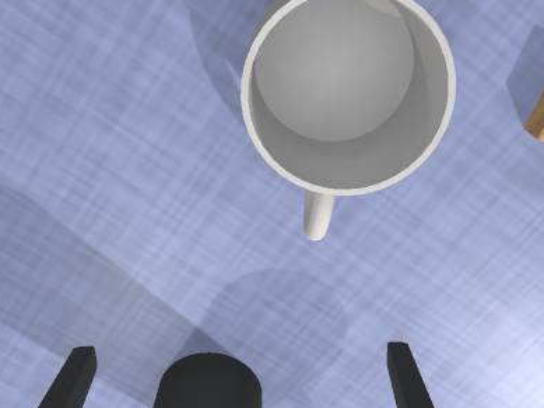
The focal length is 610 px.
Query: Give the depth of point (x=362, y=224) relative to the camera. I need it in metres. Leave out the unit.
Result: 0.360
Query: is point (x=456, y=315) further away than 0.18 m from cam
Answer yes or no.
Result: yes
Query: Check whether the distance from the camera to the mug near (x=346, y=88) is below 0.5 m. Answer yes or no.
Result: yes
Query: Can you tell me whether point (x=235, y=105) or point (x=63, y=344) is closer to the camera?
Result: point (x=235, y=105)
